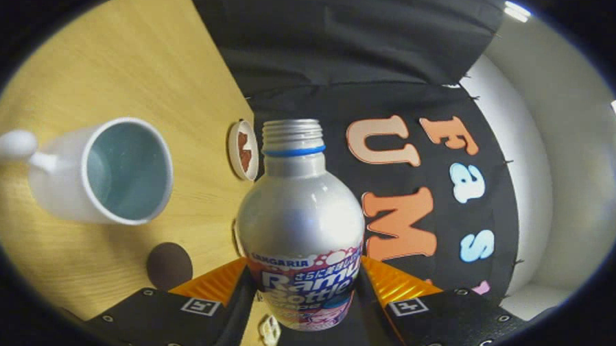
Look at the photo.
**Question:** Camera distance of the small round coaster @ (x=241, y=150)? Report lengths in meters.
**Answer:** I'd estimate 0.578 m.

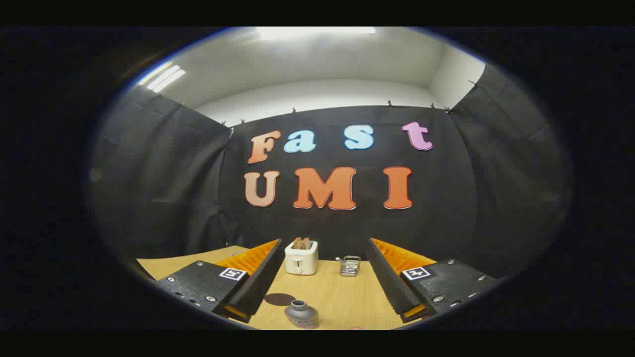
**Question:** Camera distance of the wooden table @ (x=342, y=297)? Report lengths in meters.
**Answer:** I'd estimate 0.448 m.

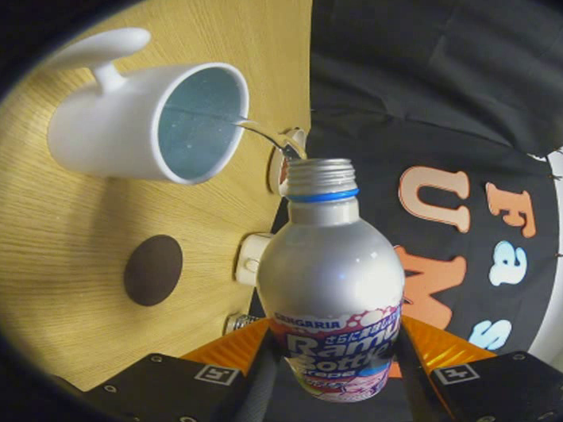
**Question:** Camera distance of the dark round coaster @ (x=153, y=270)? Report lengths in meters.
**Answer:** I'd estimate 0.256 m.

